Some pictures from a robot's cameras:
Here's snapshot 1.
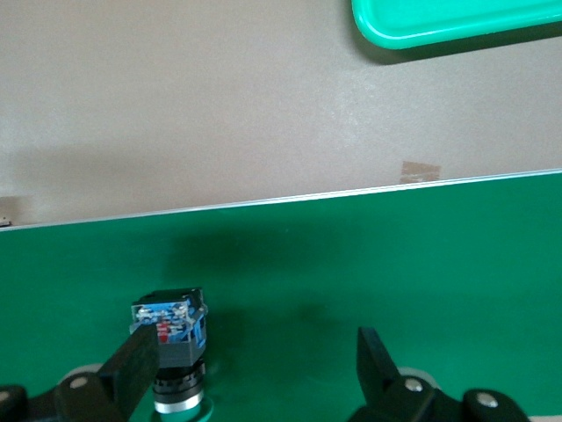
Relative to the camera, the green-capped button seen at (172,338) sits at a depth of 0.161m.
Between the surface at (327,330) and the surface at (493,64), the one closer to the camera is the surface at (327,330).
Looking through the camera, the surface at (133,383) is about 0.125m away.
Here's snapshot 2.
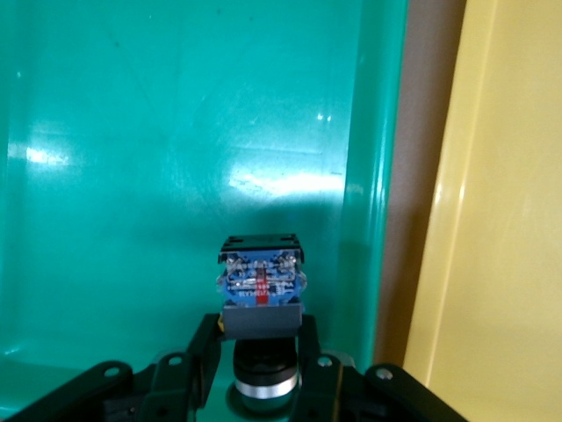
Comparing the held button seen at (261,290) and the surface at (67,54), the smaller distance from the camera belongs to the held button seen at (261,290).
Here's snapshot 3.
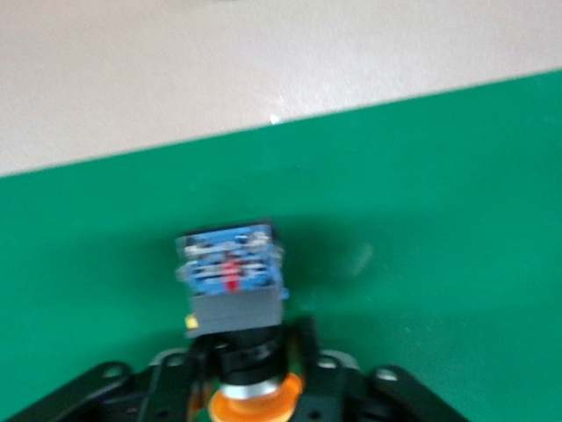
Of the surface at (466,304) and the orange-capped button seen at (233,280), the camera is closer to the orange-capped button seen at (233,280).
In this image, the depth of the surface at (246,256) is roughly 0.123m.
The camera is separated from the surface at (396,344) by 0.147m.
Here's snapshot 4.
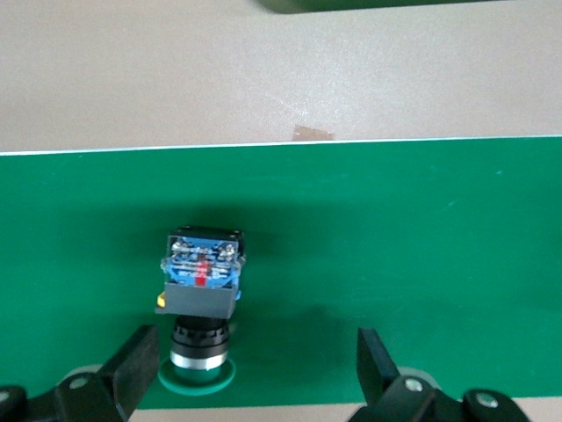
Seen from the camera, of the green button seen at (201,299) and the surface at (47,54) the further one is the surface at (47,54).
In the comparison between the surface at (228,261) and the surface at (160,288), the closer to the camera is the surface at (228,261).
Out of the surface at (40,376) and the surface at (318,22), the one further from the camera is the surface at (318,22).
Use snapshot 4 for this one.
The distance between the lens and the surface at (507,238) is 0.180m.
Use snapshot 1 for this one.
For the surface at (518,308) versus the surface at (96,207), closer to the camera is the surface at (518,308).
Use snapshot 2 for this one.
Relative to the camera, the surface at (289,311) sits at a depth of 0.142m.
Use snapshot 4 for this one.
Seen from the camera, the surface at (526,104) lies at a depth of 0.238m.
